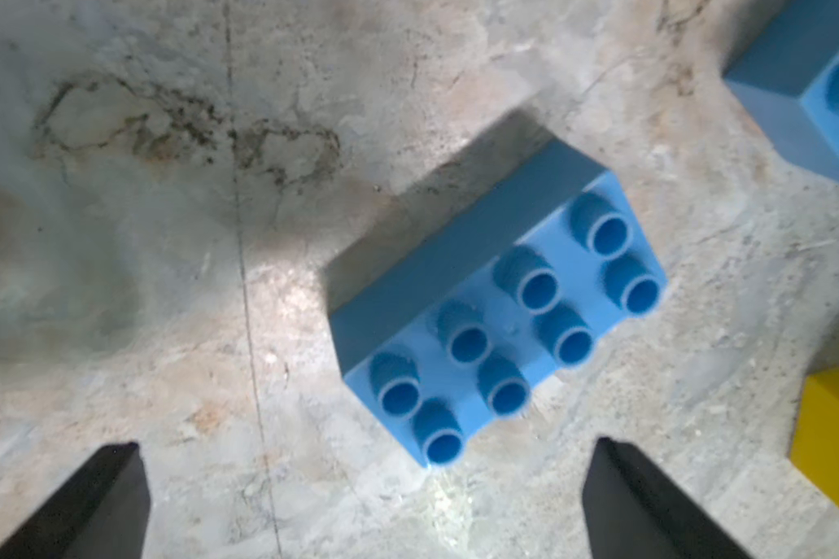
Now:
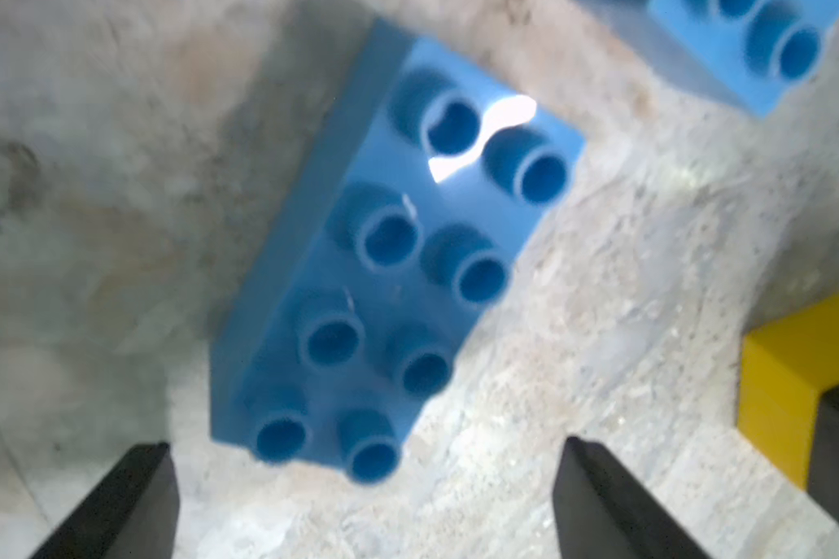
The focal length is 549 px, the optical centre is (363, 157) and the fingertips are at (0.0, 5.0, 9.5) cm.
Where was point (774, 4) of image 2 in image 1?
out of view
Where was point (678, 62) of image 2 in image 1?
[803, 142]
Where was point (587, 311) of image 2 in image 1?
[689, 331]
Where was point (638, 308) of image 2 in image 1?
[728, 336]
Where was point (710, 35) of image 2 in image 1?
out of view
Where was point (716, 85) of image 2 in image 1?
[835, 164]
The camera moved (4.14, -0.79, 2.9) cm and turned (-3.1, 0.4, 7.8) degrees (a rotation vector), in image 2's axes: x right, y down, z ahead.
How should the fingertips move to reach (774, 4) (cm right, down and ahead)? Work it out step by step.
In image 1: out of view, so can't triangulate
Depth by eye ≈ 8.0 cm
Right of the camera = (x - centre x) * depth / focal length = (774 - 363) * 8.0 / 549 = 6.0 cm
Down from the camera = (y - centre y) * depth / focal length = (4 - 157) * 8.0 / 549 = -2.2 cm
Offset = (right, down, depth) - fingertips = (6.0, -2.2, 8.0) - (0.0, 5.0, 9.5) = (6.0, -7.2, -1.5) cm
Is that point where the fingertips would close? no
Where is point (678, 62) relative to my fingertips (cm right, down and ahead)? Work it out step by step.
In image 1: (803, 142)
Lens distortion: small
Corrected for the turn = (803, 142) rotated by (3.1, -0.4, -7.8) degrees = (791, 53)
Disparity in x = 791 - 678 = 113 px
Pixels from centre = 791 - 363 = 428 px
Depth = (focal length * move right - pixels from centre * move ahead) / disparity = (549 * 4.14 - 428 * 2.9) / 113 = (2272.86 - 1241.2) / 113 = 1031.66 / 113 = 9.1 cm
Right of the camera = (x - centre x) * depth / focal length = (678 - 363) * 9.1 / 549 = 5.2 cm
Down from the camera = (y - centre y) * depth / focal length = (62 - 157) * 9.1 / 549 = -1.6 cm
Offset = (right, down, depth) - fingertips = (5.2, -1.6, 9.1) - (0.0, 5.0, 9.5) = (5.2, -6.6, -0.4) cm
Is that point where the fingertips would close? no
